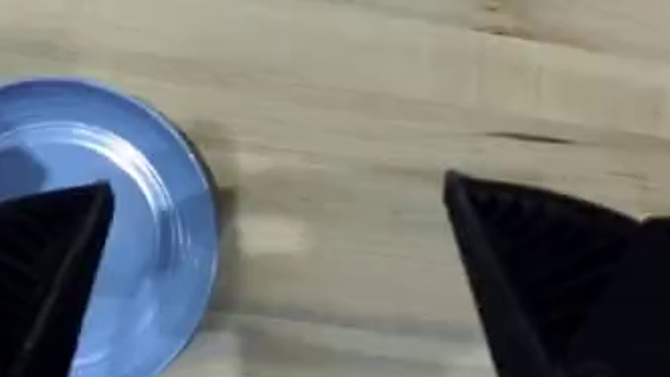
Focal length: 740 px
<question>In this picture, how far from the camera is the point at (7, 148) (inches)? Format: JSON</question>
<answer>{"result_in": 15}</answer>
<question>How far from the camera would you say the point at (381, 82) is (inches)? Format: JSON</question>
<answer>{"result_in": 17}</answer>
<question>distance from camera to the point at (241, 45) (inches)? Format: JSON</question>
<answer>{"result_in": 16}</answer>
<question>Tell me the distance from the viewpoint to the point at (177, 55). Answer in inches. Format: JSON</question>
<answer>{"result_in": 16}</answer>
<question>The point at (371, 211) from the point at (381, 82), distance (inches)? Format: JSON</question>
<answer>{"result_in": 3}</answer>
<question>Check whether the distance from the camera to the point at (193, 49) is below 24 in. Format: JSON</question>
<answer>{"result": true}</answer>
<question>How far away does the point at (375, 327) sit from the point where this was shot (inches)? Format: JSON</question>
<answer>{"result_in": 17}</answer>
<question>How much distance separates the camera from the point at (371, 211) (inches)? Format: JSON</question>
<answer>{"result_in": 17}</answer>
